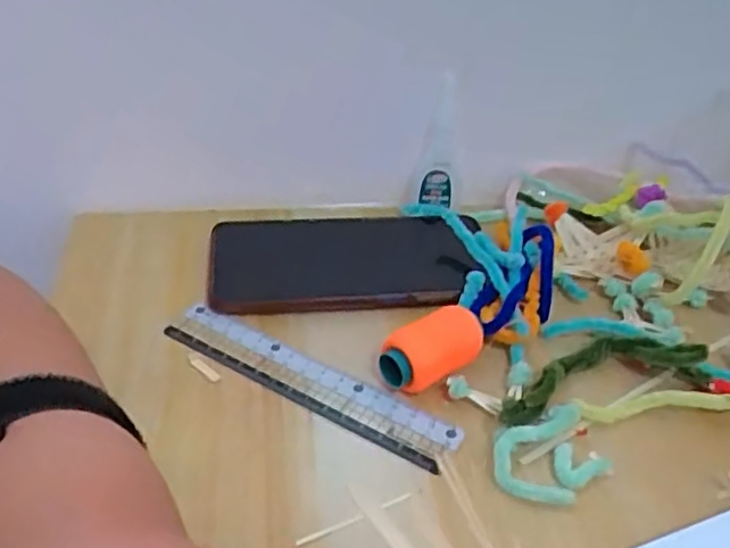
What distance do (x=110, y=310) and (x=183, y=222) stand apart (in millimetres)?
86

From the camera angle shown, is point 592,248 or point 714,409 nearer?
point 714,409

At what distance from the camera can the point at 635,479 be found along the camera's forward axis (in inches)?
12.06

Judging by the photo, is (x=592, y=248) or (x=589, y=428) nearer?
(x=589, y=428)

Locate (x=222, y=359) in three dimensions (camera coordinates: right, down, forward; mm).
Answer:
(-71, 43, 349)

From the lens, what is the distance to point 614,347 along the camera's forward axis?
0.36m

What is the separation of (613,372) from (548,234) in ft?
0.30

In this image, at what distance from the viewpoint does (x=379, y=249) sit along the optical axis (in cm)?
43.4

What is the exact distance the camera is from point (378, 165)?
59.4cm

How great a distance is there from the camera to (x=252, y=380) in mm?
341

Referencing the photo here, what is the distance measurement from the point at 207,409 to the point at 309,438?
52mm

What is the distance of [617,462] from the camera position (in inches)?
12.37

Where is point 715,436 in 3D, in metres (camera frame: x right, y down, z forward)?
(0.163, 0.075, 0.325)

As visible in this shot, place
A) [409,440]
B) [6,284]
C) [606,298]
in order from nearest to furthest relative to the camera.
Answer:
1. [6,284]
2. [409,440]
3. [606,298]

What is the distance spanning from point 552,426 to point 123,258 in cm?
24.9

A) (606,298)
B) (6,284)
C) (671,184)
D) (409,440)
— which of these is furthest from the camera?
(671,184)

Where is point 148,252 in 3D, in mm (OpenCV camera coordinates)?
(-126, -12, 407)

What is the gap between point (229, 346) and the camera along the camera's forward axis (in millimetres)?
354

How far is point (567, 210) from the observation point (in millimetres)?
449

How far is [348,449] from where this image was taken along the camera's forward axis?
315mm

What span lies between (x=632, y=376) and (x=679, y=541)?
97mm

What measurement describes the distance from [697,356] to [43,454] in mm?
287

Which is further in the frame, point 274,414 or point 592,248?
point 592,248
